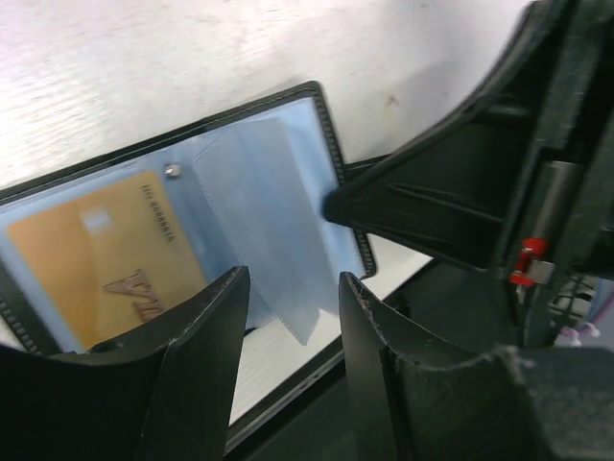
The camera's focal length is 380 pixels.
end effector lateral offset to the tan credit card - Left by 7.2 cm.
